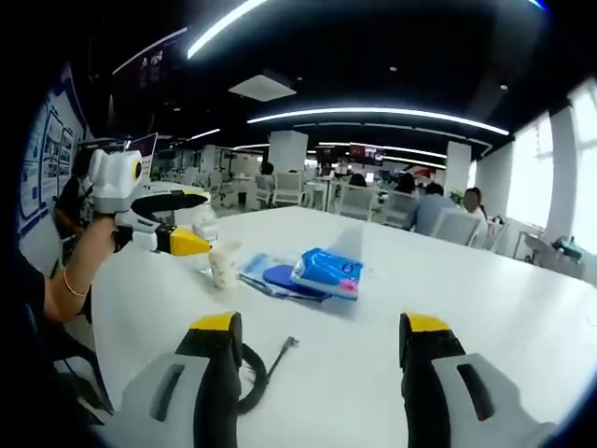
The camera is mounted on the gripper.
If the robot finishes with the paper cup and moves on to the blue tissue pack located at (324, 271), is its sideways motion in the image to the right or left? right
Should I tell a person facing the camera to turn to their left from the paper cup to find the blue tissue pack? yes
